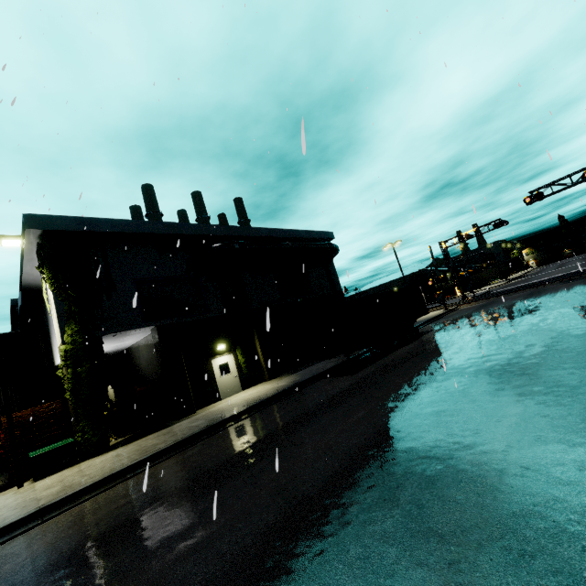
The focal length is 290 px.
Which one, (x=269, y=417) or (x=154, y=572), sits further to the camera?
(x=269, y=417)

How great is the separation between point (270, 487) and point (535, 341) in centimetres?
1042

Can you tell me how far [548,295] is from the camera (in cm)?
2169

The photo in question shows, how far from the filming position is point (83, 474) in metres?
9.91

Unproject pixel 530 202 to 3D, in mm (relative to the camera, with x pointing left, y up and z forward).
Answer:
(-22402, 8503, 27625)

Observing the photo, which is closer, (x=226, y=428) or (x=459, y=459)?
(x=459, y=459)

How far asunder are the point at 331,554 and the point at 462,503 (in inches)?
72.5

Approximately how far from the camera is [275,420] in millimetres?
10445

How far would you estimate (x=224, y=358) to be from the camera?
17969mm

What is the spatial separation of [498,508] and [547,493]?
637mm

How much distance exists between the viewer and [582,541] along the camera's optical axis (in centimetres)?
290

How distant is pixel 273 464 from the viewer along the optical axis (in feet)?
22.4

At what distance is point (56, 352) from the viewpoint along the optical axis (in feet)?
58.1

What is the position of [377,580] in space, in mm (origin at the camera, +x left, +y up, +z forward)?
(-908, -3087, 3141)

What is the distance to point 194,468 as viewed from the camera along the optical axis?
8.15 meters

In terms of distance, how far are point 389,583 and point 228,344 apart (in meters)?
16.1

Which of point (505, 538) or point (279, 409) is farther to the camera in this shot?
point (279, 409)

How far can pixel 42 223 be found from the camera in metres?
12.8

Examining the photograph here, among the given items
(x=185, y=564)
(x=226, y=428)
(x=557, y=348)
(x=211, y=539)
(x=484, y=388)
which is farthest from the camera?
(x=226, y=428)

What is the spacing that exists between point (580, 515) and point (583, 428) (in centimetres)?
216

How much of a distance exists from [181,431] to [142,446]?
148cm

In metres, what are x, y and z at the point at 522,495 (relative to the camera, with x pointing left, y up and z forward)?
(-2.90, -2.56, 3.70)

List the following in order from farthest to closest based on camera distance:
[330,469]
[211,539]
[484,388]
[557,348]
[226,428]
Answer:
[226,428], [557,348], [484,388], [330,469], [211,539]
